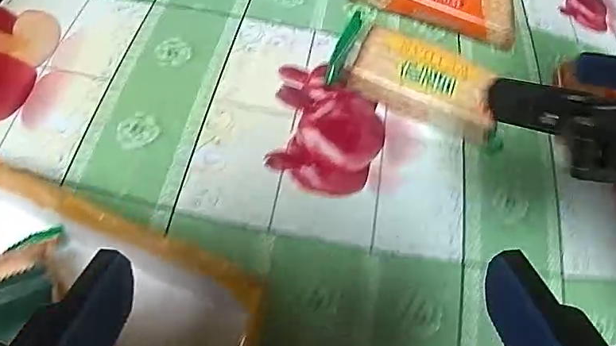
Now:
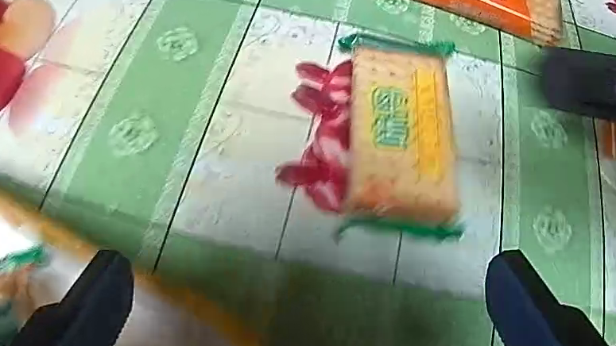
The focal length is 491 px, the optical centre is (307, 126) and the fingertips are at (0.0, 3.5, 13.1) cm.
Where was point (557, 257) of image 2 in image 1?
[515, 227]
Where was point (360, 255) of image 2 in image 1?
[341, 226]
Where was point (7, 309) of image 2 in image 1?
[42, 270]
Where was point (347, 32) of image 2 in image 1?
[323, 39]
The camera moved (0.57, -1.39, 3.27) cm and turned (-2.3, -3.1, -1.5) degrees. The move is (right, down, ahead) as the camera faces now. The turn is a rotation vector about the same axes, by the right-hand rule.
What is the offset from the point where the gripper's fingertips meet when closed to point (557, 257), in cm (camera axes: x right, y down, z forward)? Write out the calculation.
In image 1: (515, 227)
Lens distortion: too large to triangulate
Estimated depth ≈ 19.8 cm
Right of the camera ≈ 11.5 cm
Down from the camera ≈ 6.0 cm
From the fingertips = (right, down, depth) - fingertips = (11.5, 6.0, 19.8) - (0.0, 3.5, 13.1) = (11.5, 2.5, 6.7) cm
Is that point where the fingertips would close? no
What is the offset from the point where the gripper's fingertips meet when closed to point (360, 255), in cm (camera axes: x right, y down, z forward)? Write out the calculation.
In image 1: (341, 226)
Lens distortion: small
With the camera's turn undone = (341, 226) rotated by (2.3, 3.1, 1.5) degrees = (365, 207)
Disparity in y = 207 - 255 = -48 px
Pixels from centre = 207 - 126 = 81 px
Depth = (focal length × move down - pixels from centre × move ahead) / disparity = (491 × (-1.39) - 81 × 3.27) / (-48) = (-682.49 - 264.87) / (-48) = -947.36 / (-48) = 19.7 cm
Right of the camera = (x - centre x) × depth / focal length = (360 - 307) × 19.7 / 491 = 2.1 cm
Down from the camera = (y - centre y) × depth / focal length = (255 - 126) × 19.7 / 491 = 5.2 cm
From the fingertips = (right, down, depth) - fingertips = (2.1, 5.2, 19.7) - (0.0, 3.5, 13.1) = (2.1, 1.7, 6.6) cm
Is that point where the fingertips would close? no
